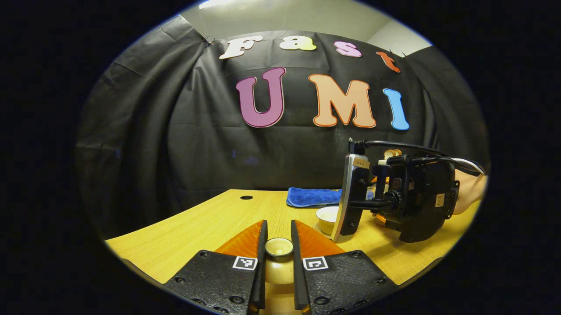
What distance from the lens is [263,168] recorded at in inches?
26.65

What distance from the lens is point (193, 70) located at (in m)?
0.515

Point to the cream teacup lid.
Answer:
[278,247]

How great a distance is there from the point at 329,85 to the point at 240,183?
70.7 cm

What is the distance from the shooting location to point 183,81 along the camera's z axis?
485 millimetres

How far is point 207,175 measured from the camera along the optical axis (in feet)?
2.070

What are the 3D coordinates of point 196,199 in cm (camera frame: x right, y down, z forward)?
(-43.7, 22.3, 58.6)

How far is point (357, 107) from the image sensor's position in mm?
581

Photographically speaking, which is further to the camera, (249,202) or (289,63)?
(289,63)

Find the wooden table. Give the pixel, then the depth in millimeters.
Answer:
(206, 223), 284 millimeters

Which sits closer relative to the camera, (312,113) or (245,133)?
(312,113)

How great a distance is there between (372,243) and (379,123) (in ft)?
2.144

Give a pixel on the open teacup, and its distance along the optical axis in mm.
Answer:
(328, 218), 242 mm

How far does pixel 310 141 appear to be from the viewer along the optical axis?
628mm

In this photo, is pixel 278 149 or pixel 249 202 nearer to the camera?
pixel 249 202

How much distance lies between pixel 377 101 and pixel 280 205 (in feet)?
2.462

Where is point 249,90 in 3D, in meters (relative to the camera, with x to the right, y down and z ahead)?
(-0.163, -0.381, 0.587)

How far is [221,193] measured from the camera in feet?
2.220

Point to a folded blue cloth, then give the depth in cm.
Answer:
(313,197), 44.0 cm

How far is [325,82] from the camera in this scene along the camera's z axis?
56.1 centimetres

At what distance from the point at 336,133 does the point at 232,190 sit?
604 millimetres
